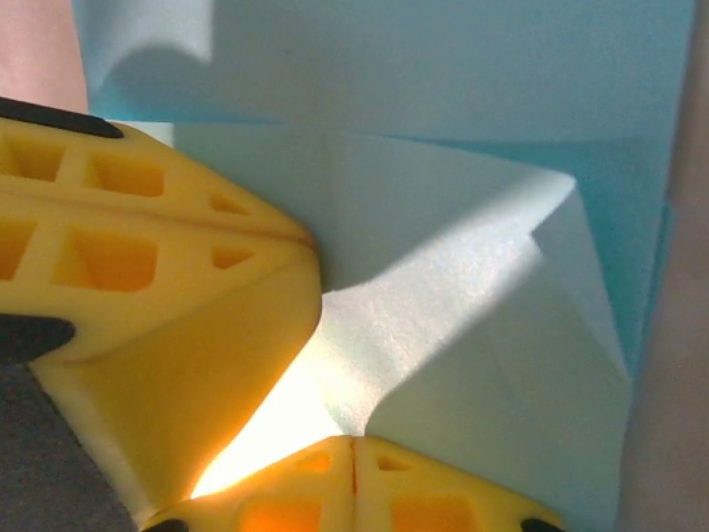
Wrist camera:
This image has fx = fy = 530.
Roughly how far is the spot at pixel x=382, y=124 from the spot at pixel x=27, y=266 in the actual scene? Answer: 4.3 centimeters.
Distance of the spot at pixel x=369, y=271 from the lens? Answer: 7.5 centimeters.
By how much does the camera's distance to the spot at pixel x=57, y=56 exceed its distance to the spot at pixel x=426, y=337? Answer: 3.4 centimeters.
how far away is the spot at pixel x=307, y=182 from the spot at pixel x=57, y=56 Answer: 7.1 centimeters.
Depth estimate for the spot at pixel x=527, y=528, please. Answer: 6.2 centimeters.
